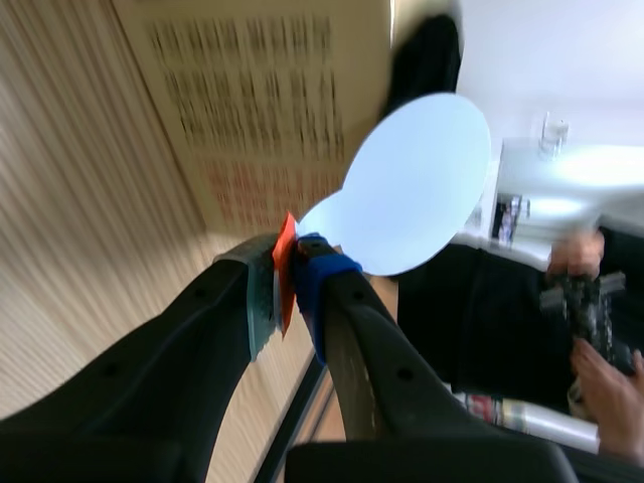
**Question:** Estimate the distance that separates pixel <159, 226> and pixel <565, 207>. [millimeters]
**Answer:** It's about 2869 millimeters.

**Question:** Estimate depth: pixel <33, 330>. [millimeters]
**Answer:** It's roughly 136 millimeters from the lens.

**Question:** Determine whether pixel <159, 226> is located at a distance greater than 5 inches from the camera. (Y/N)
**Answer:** Y.

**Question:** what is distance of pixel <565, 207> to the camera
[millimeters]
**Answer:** It's about 2541 millimeters away.

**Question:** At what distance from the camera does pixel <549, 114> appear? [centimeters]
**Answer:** Somewhere near 216.4 centimeters.

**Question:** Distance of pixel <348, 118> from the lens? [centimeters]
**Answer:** Maybe 13.0 centimeters.

